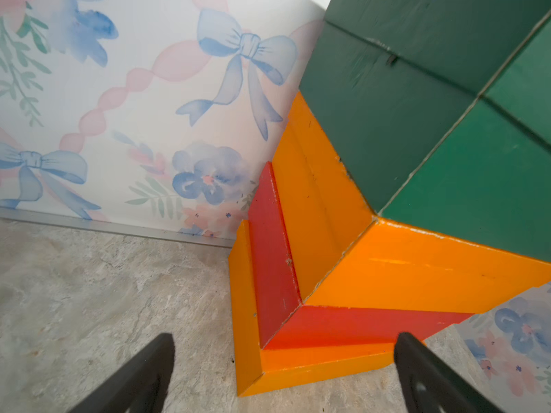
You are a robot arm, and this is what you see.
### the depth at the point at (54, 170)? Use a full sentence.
Seen from the camera, the point at (54, 170) lies at a depth of 405 mm.

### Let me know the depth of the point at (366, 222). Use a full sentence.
From the lens, the point at (366, 222) is about 162 mm away.

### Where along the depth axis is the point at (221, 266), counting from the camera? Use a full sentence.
The depth at the point at (221, 266) is 497 mm.

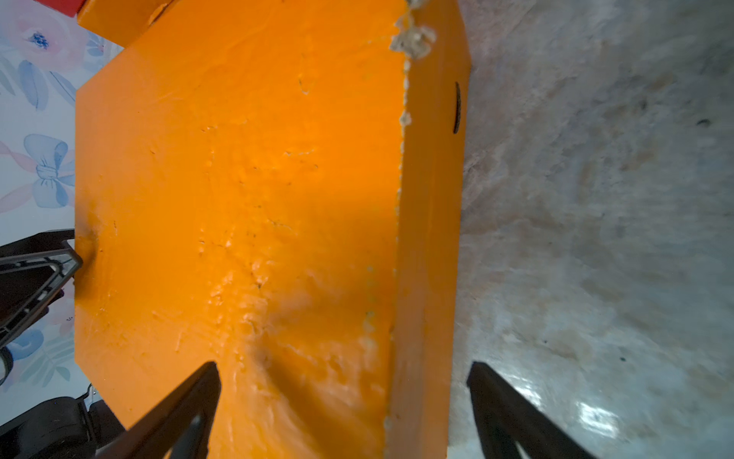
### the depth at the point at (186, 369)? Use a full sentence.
Seen from the camera, the point at (186, 369) lies at a depth of 136 mm.

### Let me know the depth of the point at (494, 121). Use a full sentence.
From the lens, the point at (494, 121) is about 159 mm away.

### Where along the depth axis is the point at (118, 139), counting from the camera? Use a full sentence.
The depth at the point at (118, 139) is 195 mm.

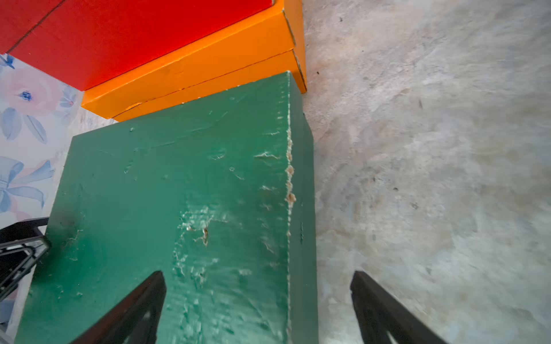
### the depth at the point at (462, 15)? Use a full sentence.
Seen from the camera, the point at (462, 15) lies at a depth of 215 mm.

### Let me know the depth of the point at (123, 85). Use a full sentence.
From the lens, the point at (123, 85) is about 262 mm away.

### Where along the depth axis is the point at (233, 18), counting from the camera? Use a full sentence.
The depth at the point at (233, 18) is 187 mm.

